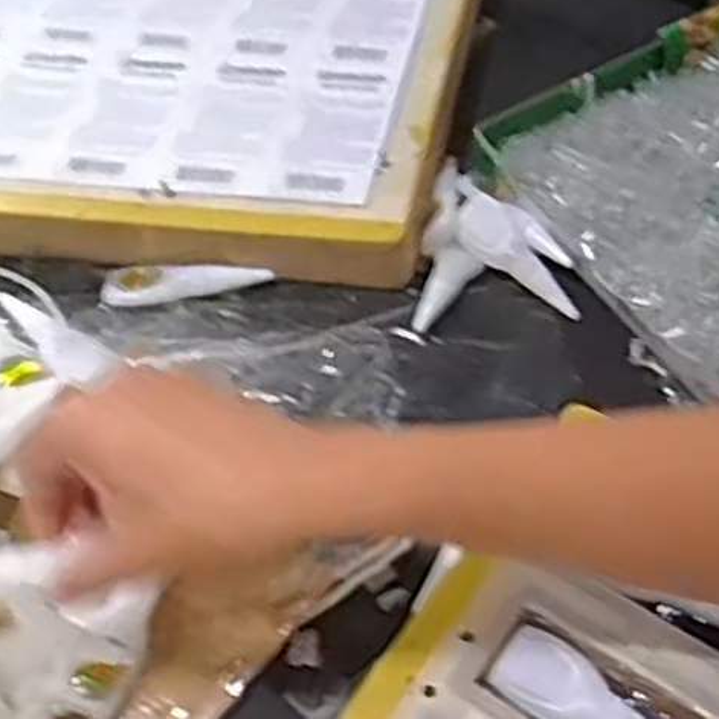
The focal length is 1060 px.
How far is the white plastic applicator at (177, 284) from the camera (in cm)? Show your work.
Edge pixels: (100, 290), (275, 273)
Physical span ~ 9.5 cm
Span in pixels = sqrt((275 - 100)**2 + (290 - 273)**2) = 176 px
Depth = focal length * physical span / span in pixels = 1060 * 9.5 / 176 = 57.2 cm
